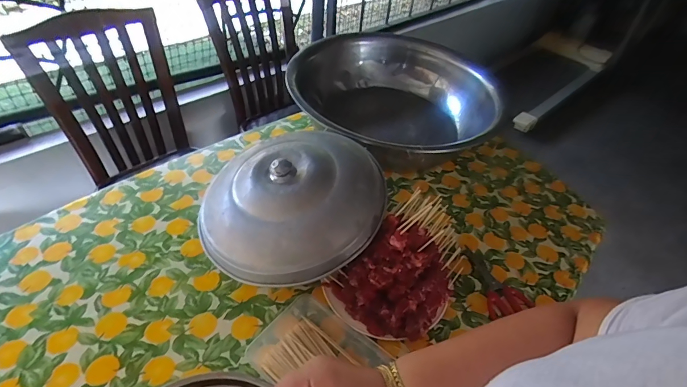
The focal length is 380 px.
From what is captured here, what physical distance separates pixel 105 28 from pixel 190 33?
0.414 metres

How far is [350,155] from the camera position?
29.87 inches

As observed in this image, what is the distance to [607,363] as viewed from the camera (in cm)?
21.5

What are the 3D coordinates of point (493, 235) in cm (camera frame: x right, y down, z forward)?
(36.1, 10.1, 90.8)

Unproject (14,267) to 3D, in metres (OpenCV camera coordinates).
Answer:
(-0.630, 0.141, 0.722)

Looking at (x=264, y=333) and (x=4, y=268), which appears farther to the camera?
(x=4, y=268)

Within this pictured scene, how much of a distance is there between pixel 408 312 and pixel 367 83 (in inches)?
34.56

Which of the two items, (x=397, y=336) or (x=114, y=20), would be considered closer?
(x=397, y=336)

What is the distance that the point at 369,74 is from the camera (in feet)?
4.137

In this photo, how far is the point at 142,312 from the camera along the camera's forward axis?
0.685 meters

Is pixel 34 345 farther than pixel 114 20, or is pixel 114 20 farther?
pixel 114 20

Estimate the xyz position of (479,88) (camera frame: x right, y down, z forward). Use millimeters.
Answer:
(423, -327, 1177)

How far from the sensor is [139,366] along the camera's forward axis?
62.1 centimetres

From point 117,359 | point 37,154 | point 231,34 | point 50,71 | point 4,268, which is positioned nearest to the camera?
point 117,359

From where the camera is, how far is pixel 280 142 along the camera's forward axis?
77.0 centimetres

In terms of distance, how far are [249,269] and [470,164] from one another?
740 mm

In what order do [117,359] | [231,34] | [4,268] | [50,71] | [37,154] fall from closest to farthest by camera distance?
[117,359]
[4,268]
[50,71]
[37,154]
[231,34]

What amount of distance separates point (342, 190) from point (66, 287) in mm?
543

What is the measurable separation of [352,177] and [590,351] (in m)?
0.519

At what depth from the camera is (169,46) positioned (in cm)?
153.0

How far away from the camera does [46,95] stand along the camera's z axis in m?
1.109

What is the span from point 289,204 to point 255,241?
3.25 inches

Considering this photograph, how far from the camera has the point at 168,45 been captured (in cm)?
152.5
